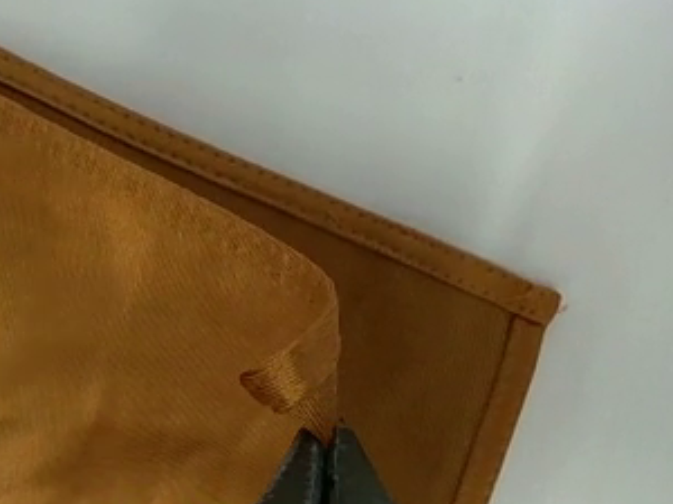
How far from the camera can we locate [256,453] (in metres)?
0.206

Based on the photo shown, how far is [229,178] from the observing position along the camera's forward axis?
210 mm

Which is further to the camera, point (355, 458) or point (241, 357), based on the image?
point (241, 357)

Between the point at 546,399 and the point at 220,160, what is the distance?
0.100m

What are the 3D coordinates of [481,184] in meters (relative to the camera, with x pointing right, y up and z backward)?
(0.035, 0.016, -0.216)

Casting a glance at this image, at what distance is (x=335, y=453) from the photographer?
0.414 ft

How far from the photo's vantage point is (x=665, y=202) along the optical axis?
0.722 feet

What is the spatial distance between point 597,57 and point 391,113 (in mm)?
53

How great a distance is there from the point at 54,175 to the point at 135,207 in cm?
2.0

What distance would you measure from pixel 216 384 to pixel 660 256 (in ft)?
0.376

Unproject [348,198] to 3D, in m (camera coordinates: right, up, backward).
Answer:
(0.003, 0.013, -0.214)

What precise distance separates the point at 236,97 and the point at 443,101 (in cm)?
5.0

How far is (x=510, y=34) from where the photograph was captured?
0.710ft

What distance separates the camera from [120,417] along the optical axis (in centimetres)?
20.7

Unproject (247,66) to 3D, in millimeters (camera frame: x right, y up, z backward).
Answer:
(-21, 44, -212)

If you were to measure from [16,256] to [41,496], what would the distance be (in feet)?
0.191

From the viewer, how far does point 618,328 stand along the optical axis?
220 millimetres

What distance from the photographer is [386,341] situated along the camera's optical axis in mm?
213

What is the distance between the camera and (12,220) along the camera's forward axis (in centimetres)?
20.6

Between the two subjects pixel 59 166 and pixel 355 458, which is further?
pixel 59 166
